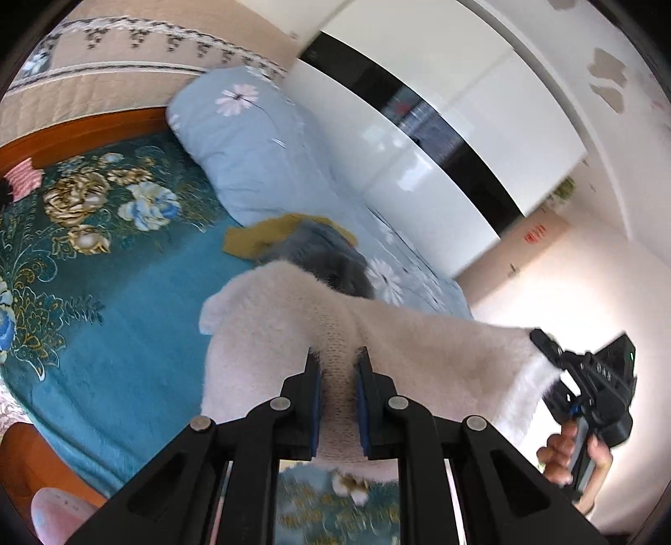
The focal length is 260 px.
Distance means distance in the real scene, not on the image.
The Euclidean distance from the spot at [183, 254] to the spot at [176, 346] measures 25 cm.
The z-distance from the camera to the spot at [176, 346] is 43 cm.
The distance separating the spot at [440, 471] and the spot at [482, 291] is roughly 346 cm.
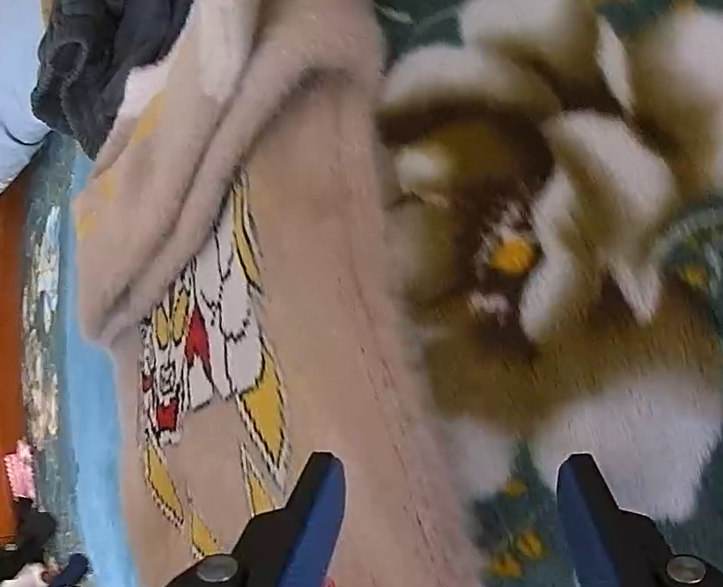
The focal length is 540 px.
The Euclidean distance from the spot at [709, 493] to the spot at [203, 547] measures 25 cm.
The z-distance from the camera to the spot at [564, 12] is 13 cm.
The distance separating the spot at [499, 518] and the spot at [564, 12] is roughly 15 cm.
